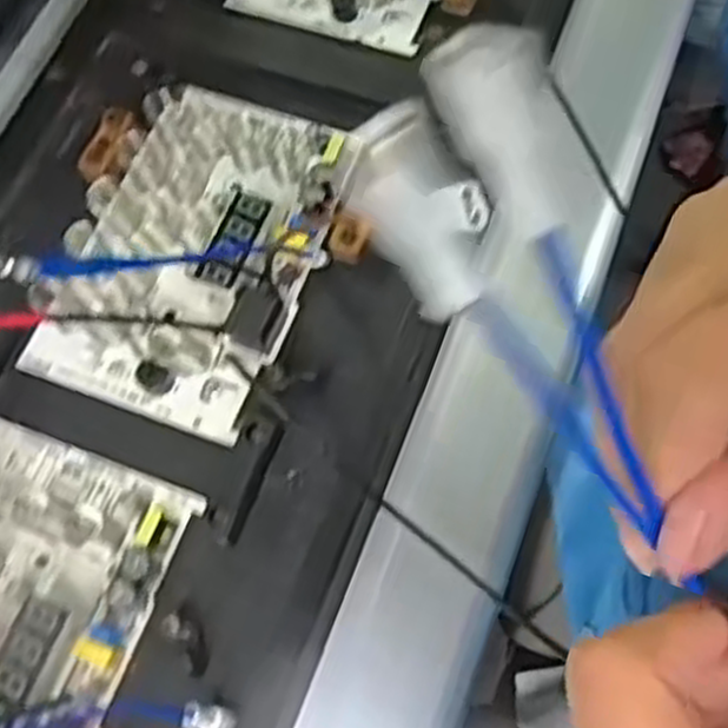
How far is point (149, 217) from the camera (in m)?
0.351
